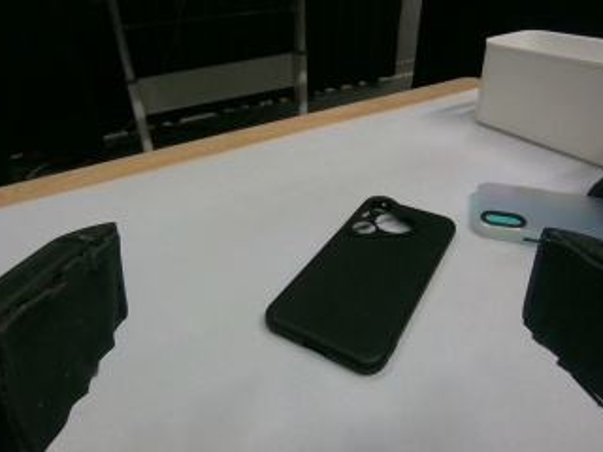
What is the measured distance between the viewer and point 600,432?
0.194m

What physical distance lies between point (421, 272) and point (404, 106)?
0.418 meters

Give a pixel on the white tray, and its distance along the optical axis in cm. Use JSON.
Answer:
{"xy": [566, 104], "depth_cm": 41.3}

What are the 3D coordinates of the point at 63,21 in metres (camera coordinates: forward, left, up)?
(1.331, 0.803, 0.689)

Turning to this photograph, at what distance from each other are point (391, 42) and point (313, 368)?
2.736m

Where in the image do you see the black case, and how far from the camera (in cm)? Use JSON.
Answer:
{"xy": [366, 283], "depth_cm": 26.4}

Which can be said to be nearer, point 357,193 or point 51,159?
point 357,193

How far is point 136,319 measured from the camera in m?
0.253

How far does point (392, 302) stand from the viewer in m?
0.251

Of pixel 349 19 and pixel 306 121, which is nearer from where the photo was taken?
pixel 306 121

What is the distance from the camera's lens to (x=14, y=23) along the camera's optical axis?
1.367 metres

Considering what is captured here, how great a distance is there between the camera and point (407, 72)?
2.803 meters

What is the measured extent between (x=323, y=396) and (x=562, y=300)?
15.2cm

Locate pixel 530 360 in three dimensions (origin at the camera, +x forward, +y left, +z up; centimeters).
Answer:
(22.7, -12.5, -7.4)

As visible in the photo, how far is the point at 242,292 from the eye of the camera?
27.3 centimetres

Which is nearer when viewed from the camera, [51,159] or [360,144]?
[360,144]

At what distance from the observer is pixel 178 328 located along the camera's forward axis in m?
0.247

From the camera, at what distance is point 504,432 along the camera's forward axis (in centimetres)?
19.4

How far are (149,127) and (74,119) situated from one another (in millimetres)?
582
